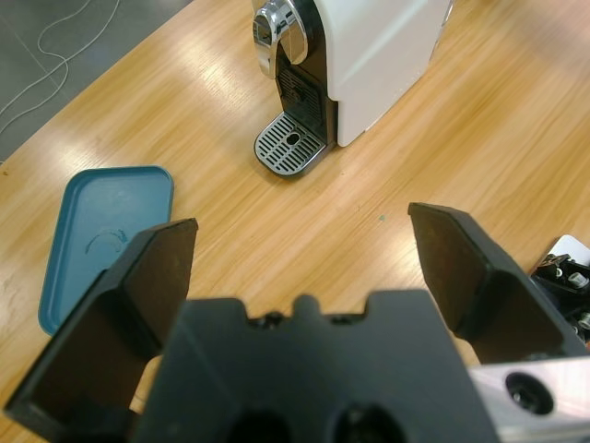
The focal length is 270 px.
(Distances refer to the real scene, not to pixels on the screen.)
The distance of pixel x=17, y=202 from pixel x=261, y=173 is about 15.6 inches.
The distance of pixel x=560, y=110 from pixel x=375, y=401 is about 20.2 inches.
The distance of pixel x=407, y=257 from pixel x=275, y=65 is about 10.0 inches.
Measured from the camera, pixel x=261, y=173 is 15.4 inches away.
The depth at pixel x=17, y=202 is 16.6 inches.
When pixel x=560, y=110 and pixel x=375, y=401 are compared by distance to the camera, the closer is pixel x=375, y=401.
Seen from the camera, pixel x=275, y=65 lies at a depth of 9.7 inches.
